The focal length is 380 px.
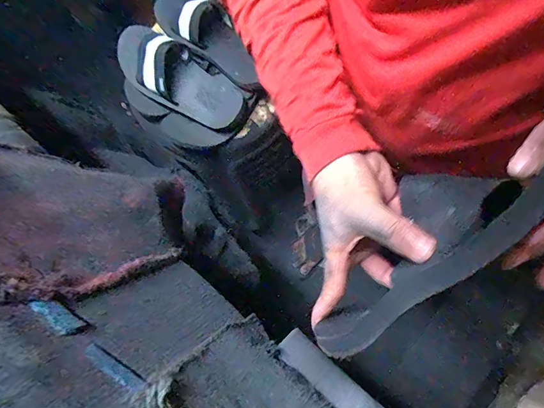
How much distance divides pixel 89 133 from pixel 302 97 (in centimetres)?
52.7

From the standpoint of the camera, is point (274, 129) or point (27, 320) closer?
point (27, 320)

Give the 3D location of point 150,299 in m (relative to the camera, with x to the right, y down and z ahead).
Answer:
(-0.077, 0.063, 0.268)

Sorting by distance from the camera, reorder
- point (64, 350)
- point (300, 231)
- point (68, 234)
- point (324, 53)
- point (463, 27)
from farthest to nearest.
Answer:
point (300, 231)
point (324, 53)
point (68, 234)
point (463, 27)
point (64, 350)

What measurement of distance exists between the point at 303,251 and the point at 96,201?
52.6 cm

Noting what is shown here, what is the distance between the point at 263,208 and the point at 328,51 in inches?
18.86

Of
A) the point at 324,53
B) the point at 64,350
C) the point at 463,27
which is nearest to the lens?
the point at 64,350

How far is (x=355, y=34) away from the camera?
307 millimetres

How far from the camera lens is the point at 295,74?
311 mm

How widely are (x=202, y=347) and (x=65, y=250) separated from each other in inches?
3.94

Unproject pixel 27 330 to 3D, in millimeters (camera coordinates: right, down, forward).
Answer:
(-110, 58, 197)

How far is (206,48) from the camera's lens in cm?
70.3

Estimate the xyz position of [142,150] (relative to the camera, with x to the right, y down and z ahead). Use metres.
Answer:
(-0.217, -0.093, 0.717)

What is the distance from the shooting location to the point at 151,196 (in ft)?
1.123

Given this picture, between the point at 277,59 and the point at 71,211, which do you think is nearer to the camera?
the point at 71,211

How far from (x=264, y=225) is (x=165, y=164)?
0.704 feet

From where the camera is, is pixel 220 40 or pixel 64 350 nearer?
pixel 64 350

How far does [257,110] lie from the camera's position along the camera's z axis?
2.379ft

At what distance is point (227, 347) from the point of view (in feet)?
0.831

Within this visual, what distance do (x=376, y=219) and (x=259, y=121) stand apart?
0.511 metres

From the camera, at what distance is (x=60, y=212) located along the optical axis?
0.902 feet

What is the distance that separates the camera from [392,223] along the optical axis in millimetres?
250

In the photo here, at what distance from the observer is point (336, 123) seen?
0.991ft
